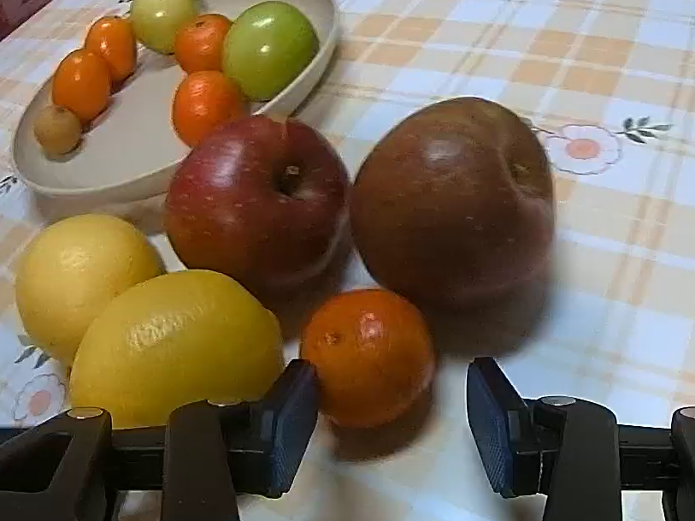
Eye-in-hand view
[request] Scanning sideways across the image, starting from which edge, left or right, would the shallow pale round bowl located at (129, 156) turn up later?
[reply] Right.
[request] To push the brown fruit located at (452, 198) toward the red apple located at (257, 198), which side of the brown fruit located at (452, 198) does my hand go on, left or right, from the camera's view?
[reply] Right.
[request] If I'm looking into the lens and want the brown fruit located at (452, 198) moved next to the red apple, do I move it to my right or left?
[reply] Right.
